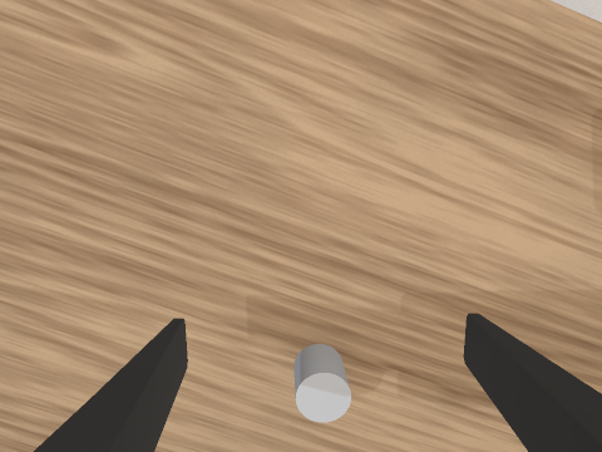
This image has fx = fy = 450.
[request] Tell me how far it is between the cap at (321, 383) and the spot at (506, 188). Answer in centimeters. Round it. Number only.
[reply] 9
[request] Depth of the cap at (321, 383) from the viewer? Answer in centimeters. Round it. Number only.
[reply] 14
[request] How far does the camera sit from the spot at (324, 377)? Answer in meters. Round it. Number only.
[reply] 0.14
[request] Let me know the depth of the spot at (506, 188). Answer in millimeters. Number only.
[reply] 148
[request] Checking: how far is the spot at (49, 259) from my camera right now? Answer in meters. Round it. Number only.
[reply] 0.15
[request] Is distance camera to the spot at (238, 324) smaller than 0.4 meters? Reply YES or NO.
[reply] YES
